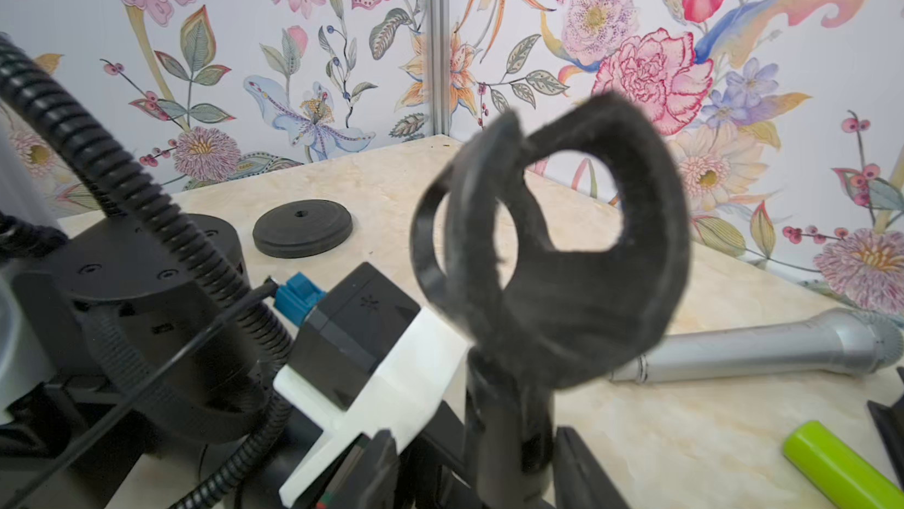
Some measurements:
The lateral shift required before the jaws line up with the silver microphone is 28.6cm to the right.
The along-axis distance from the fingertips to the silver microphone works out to 16.3cm.
